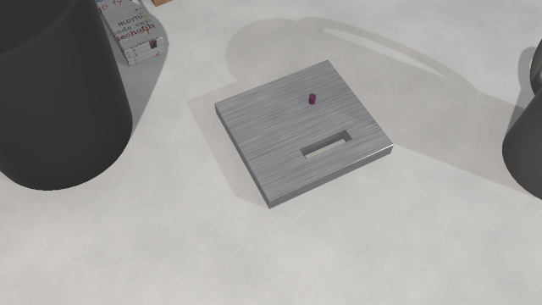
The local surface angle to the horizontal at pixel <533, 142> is 90°.
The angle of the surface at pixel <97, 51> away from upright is 2°.
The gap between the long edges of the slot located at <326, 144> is 1 centimetre.
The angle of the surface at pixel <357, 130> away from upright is 90°.
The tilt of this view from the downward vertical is 32°.
